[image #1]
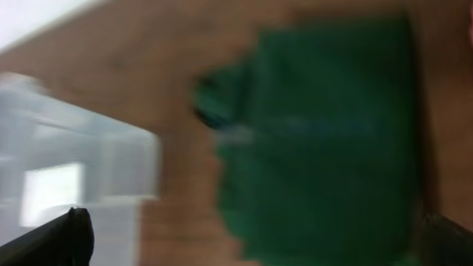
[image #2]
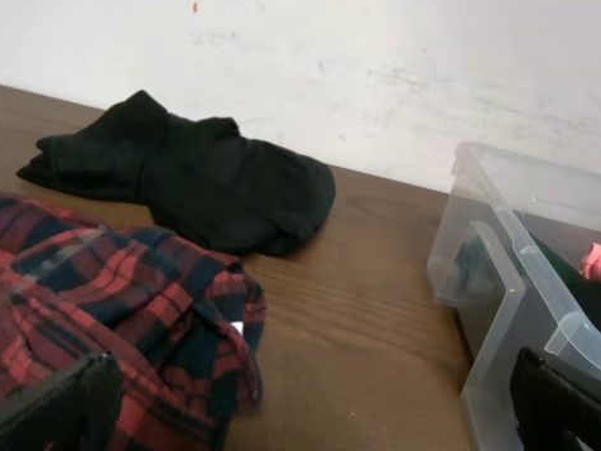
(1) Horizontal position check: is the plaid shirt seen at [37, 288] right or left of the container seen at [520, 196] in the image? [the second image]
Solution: left
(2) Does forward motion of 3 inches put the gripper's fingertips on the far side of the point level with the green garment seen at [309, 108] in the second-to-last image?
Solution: no
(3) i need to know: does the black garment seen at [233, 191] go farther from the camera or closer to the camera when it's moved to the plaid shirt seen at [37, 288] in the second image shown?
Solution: closer
